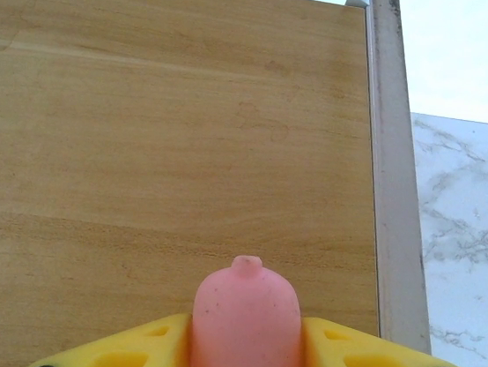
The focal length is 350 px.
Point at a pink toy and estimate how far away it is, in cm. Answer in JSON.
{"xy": [247, 357], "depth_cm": 7.7}
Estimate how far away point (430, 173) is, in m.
0.54
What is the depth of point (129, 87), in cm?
13.9
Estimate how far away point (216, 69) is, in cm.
14.7
